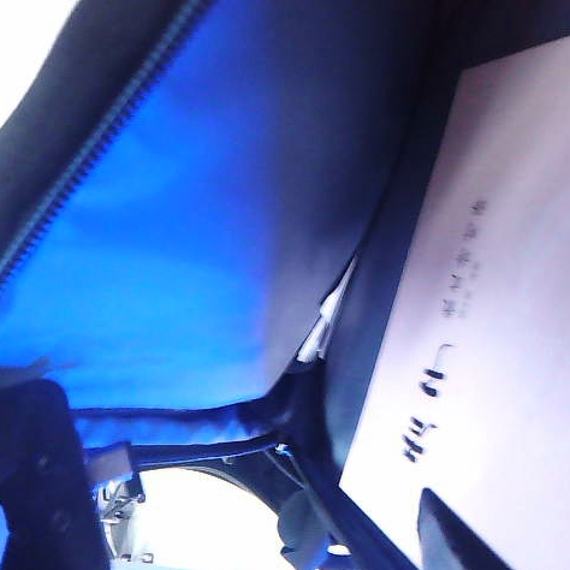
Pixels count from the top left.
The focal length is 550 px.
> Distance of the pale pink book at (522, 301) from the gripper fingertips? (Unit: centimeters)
14.2
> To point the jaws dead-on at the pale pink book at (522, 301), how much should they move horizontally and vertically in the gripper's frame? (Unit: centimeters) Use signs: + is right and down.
[9.7, 2.3]
